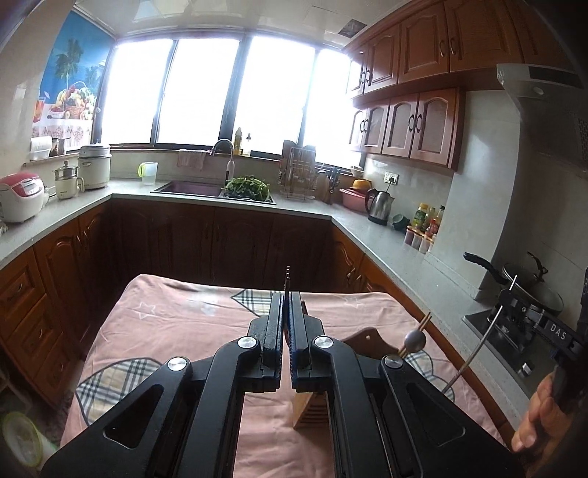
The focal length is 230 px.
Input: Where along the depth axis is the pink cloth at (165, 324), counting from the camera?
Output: About 0.432 meters
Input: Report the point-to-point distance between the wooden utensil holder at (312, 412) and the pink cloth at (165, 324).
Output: About 0.356 meters
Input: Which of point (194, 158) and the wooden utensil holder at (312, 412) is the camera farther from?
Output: Point (194, 158)
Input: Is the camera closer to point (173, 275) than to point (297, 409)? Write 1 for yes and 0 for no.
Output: 0
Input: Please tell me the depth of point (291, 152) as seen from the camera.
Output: About 1.602 meters
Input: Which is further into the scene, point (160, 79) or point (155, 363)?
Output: Point (160, 79)
